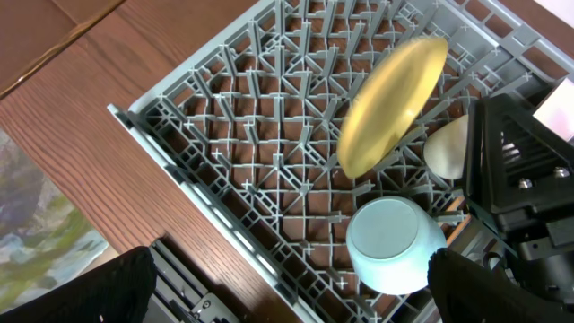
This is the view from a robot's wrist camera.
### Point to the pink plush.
Can't see any pink plush.

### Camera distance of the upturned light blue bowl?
Roughly 12.8 inches.

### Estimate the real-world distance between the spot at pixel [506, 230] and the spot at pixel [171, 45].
Roughly 20.6 inches.

